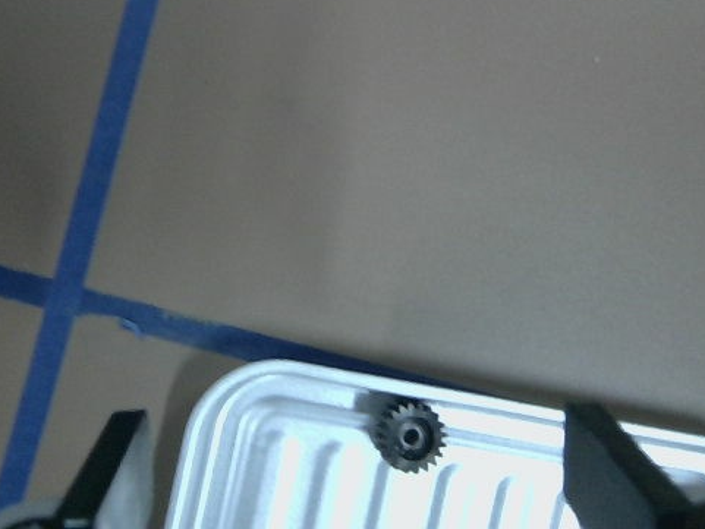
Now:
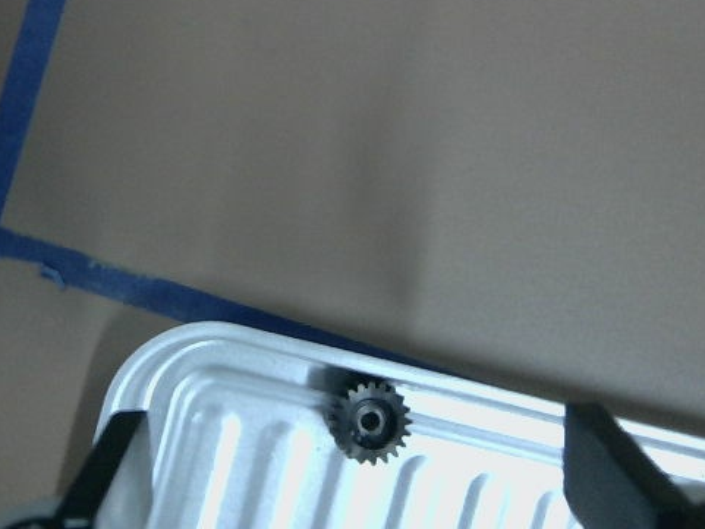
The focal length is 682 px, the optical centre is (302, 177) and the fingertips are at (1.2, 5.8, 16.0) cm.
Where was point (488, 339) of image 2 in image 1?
[506, 359]
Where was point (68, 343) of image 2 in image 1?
[147, 384]
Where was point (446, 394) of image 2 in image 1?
[474, 410]
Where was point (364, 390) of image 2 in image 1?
[405, 410]
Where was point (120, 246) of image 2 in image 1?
[188, 299]
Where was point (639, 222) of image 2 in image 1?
[629, 253]
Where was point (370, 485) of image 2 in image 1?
[412, 491]
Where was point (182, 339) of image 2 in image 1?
[247, 375]
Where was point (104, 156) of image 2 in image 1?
[171, 222]
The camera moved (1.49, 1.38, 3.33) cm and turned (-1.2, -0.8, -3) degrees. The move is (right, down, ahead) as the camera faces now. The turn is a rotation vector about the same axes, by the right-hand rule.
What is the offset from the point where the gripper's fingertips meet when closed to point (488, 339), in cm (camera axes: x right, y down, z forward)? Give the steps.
In image 1: (506, 359)
Lens distortion: small
Corrected for the turn = (506, 359) rotated by (1.2, 0.8, 3) degrees = (506, 355)
Disparity in x = 506 - 488 = 18 px
Pixels from centre = 506 - 302 = 204 px
Depth = (focal length · move right - pixels from centre · move ahead) / disparity = (682 · 1.49 - 204 · 3.33) / 18 = (1016.18 - 679.32) / 18 = 336.86 / 18 = 18.7 cm
Right of the camera = (x - centre x) · depth / focal length = (488 - 302) · 18.7 / 682 = 5.1 cm
Down from the camera = (y - centre y) · depth / focal length = (339 - 177) · 18.7 / 682 = 4.4 cm
Offset = (right, down, depth) - fingertips = (5.1, 4.4, 18.7) - (1.2, 5.8, 16.0) = (3.9, -1.4, 2.7) cm
Would the fingertips close on that exact spot? no
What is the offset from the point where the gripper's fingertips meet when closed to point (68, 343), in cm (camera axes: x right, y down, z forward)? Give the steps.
In image 1: (147, 384)
Lens distortion: small
Corrected for the turn = (147, 384) rotated by (1.2, 0.8, 3) degrees = (148, 360)
Disparity in x = 148 - 68 = 80 px
Pixels from centre = 148 - 302 = -154 px
Depth = (focal length · move right - pixels from centre · move ahead) / disparity = (682 · 1.49 - (-154) · 3.33) / 80 = (1016.18 - (-512.82)) / 80 = 1529 / 80 = 19.1 cm
Right of the camera = (x - centre x) · depth / focal length = (68 - 302) · 19.1 / 682 = -6.6 cm
Down from the camera = (y - centre y) · depth / focal length = (343 - 177) · 19.1 / 682 = 4.6 cm
Offset = (right, down, depth) - fingertips = (-6.6, 4.6, 19.1) - (1.2, 5.8, 16.0) = (-7.8, -1.2, 3.1) cm
Would the fingertips close on that exact spot? no
